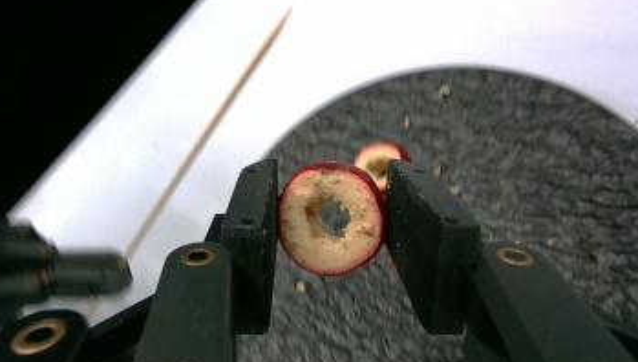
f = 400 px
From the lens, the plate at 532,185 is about 17.2 cm away.
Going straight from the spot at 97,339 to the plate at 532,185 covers 16.8 cm.
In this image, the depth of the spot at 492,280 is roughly 6.5 cm.
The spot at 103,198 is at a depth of 36.4 cm.
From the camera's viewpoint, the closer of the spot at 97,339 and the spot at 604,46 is the spot at 97,339.
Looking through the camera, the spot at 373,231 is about 8.4 cm away.
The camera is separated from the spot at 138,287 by 27.7 cm.
